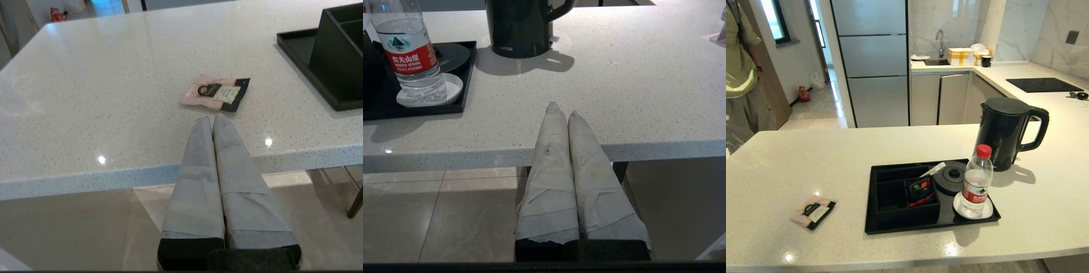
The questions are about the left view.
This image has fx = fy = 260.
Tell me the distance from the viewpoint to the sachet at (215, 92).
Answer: About 400 mm.
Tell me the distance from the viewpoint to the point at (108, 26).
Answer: About 686 mm.
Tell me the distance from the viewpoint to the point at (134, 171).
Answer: About 317 mm.
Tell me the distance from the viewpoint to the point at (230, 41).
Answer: About 544 mm.
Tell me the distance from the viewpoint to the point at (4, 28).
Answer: About 1159 mm.
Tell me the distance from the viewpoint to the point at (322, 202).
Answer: About 1195 mm.
